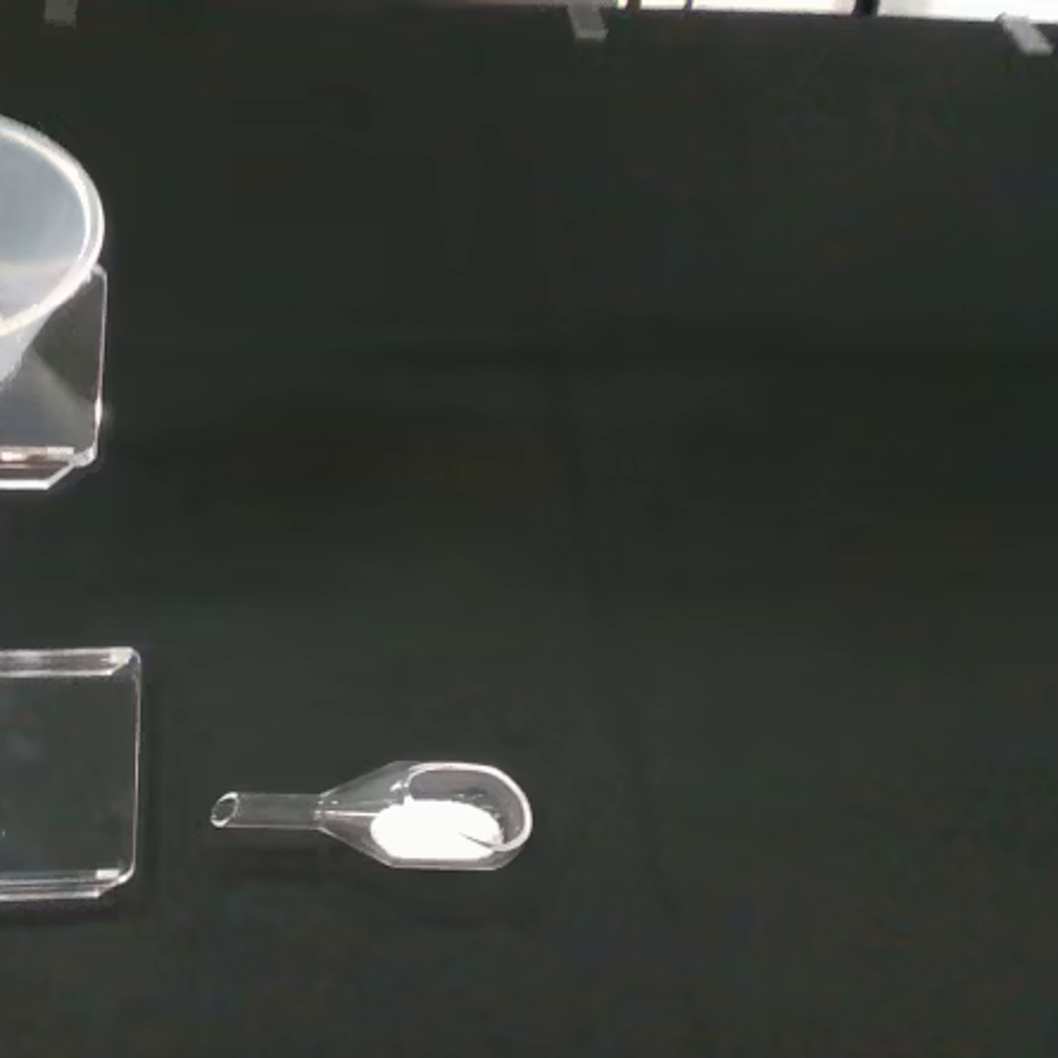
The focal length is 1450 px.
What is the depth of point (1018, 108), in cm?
85.8
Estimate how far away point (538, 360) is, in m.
0.669
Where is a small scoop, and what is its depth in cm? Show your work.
Location: (417, 814)
Edge pixels: (212, 815), (531, 815)
Apparent size = 531 − 212 = 319 px
Physical size ≈ 10.8 cm
Depth = focal length × physical size / apparent size = 1450 × 10.8 / 319 = 49.1 cm
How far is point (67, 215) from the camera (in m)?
0.351
